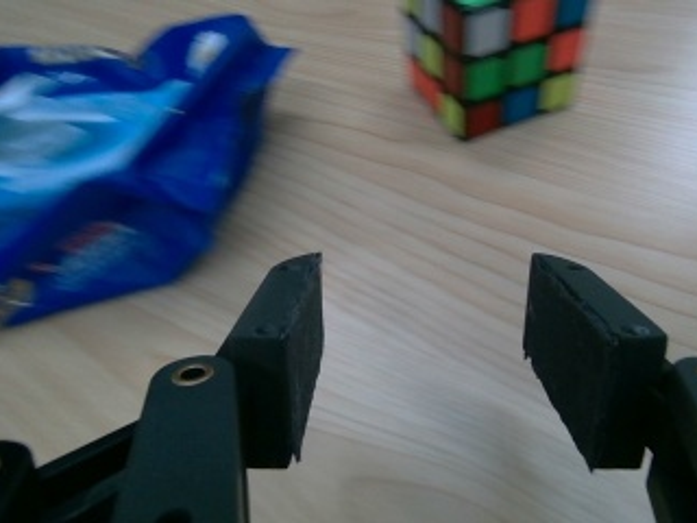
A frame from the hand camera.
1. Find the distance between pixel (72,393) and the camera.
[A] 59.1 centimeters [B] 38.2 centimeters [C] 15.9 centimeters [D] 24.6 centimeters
C
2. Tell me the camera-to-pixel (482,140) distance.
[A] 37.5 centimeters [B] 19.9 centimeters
B
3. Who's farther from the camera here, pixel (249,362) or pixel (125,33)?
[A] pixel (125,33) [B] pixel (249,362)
A
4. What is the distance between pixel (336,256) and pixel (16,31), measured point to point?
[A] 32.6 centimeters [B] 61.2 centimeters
A
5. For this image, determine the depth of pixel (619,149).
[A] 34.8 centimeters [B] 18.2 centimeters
B
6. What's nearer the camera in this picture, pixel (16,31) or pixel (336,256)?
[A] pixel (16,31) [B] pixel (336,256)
B
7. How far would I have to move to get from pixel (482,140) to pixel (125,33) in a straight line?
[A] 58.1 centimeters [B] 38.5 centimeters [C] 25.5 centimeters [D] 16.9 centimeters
C
